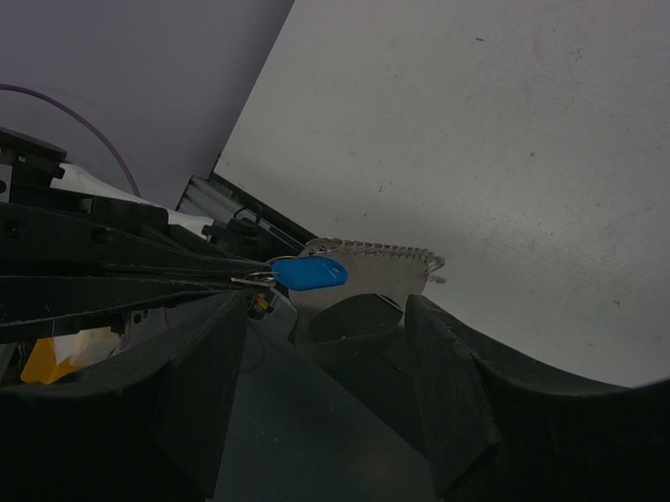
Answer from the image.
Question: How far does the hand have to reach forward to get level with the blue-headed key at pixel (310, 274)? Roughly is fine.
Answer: 5 centimeters ahead.

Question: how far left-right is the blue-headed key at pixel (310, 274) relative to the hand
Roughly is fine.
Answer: It comes to 1 centimeter left.

